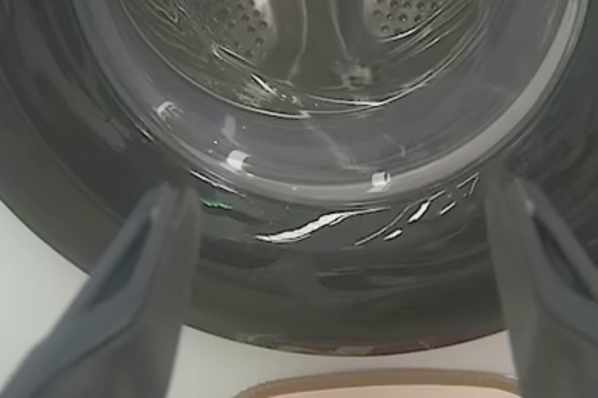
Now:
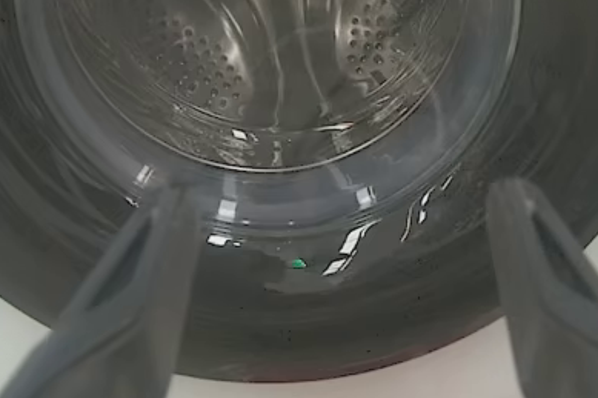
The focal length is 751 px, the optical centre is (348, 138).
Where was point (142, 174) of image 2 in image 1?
[162, 108]
